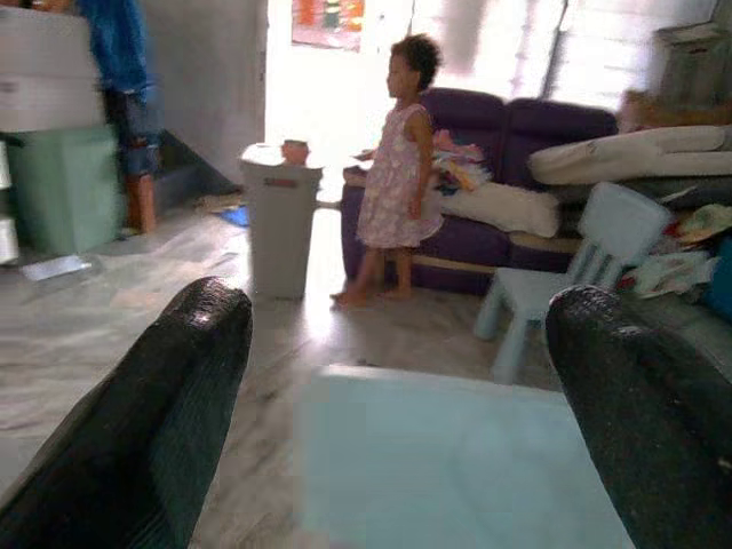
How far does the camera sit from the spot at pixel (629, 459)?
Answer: Approximately 2.9 inches.
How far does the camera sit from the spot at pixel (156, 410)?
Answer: Approximately 2.4 inches.
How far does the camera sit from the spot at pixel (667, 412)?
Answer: Approximately 2.5 inches.
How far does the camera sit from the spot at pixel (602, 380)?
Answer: Approximately 3.2 inches.
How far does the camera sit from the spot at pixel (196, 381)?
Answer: Approximately 2.8 inches.
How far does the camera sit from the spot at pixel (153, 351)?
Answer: Approximately 2.7 inches.
